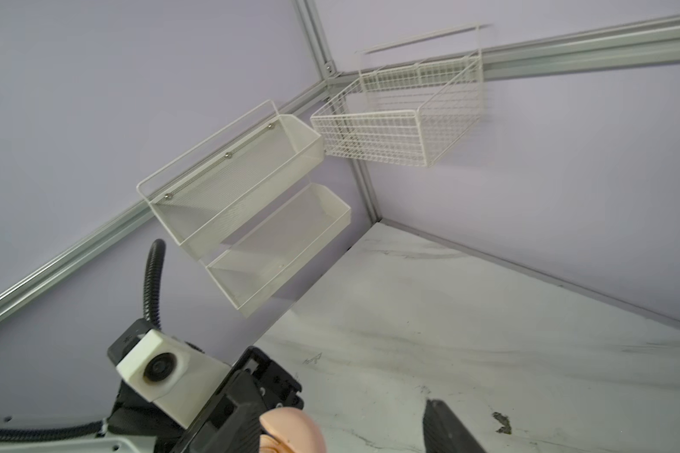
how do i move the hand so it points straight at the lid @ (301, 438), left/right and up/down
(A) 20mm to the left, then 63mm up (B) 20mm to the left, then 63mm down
B
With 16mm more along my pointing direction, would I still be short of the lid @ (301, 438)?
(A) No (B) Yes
B
